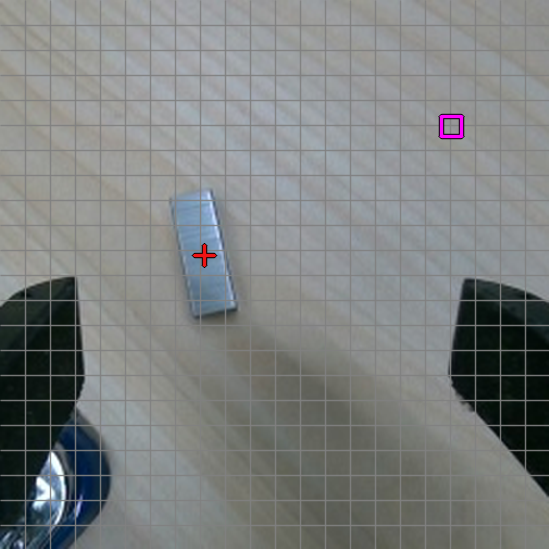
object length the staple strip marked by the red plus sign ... 36 millimeters
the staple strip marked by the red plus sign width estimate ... 12 millimeters
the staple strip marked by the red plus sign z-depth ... 143 millimeters
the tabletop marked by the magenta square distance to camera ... 154 millimeters
